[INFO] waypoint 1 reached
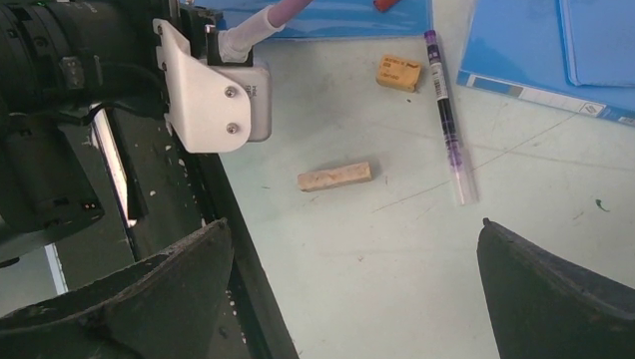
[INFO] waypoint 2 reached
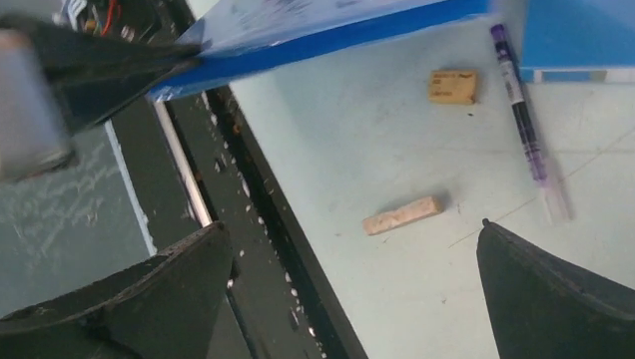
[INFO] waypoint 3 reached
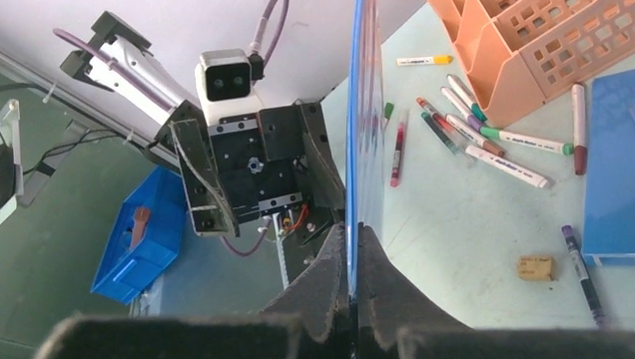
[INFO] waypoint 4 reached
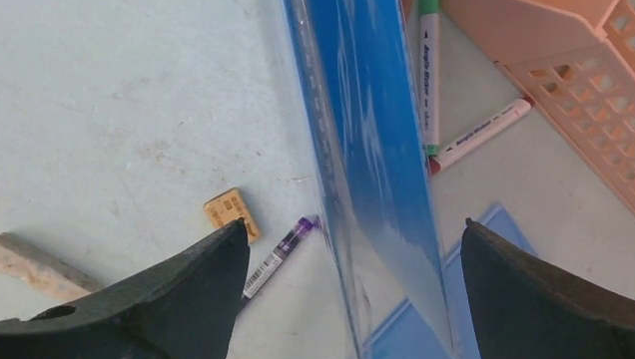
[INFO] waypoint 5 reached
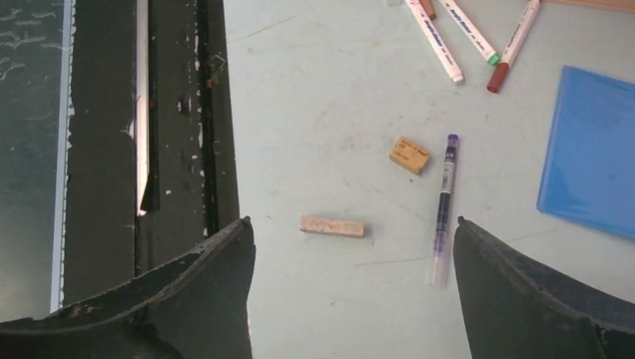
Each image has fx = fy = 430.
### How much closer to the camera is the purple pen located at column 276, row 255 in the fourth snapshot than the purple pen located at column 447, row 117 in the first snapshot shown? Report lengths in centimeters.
5.4

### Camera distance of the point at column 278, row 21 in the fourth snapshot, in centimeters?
26.2

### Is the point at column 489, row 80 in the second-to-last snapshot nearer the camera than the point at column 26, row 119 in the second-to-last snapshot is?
no

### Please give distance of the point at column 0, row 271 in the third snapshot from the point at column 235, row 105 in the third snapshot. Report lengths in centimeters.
149.3

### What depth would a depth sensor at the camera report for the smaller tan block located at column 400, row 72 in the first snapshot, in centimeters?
33.1

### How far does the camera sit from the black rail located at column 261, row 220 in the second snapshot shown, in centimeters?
37.0

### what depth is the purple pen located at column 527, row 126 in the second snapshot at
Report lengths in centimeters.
26.5

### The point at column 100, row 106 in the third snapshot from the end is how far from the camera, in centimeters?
91.6

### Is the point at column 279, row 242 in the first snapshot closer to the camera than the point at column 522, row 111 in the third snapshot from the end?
yes

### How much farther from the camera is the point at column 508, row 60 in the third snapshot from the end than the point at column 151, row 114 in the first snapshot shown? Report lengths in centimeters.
19.2

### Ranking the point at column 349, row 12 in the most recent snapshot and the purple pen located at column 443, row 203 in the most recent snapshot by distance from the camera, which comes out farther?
point at column 349, row 12 in the most recent snapshot

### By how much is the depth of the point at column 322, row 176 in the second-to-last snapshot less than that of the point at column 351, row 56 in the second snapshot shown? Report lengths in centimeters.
7.1

